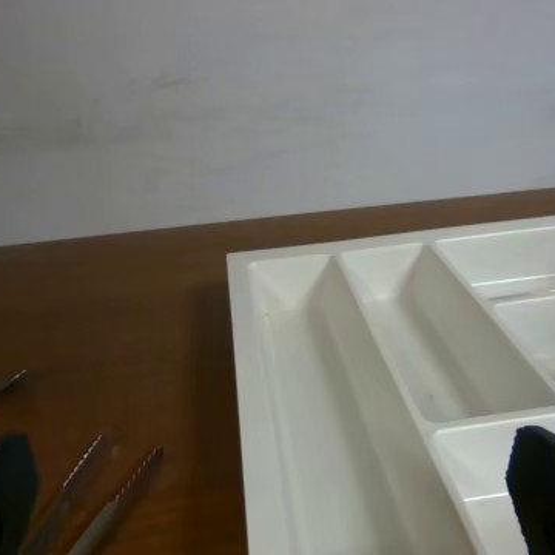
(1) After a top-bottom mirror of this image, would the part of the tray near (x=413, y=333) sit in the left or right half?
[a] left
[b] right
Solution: [b] right
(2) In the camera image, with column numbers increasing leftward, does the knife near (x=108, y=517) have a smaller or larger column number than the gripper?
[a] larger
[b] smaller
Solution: [a] larger
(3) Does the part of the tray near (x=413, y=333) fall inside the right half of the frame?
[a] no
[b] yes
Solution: [b] yes
